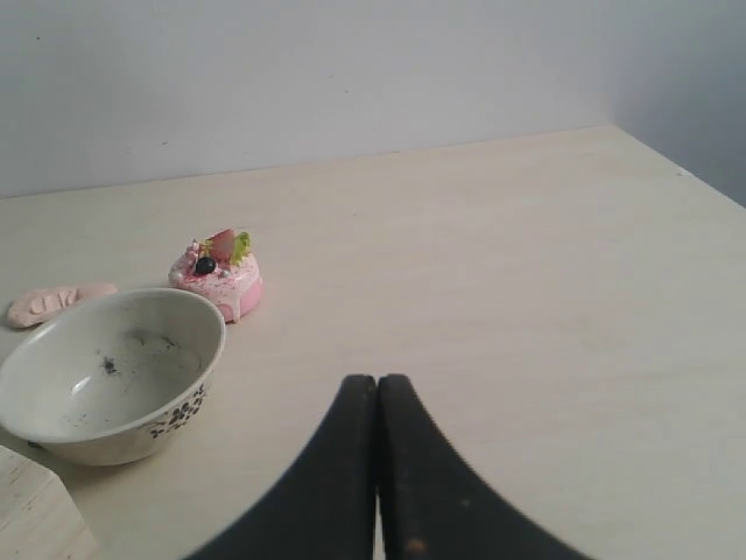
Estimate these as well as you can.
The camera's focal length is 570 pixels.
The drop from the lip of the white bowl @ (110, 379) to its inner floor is 4.6cm.
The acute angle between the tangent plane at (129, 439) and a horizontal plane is 71 degrees.
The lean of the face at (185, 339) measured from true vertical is 24 degrees.
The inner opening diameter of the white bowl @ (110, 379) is 11.3cm.
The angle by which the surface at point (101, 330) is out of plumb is 19 degrees.
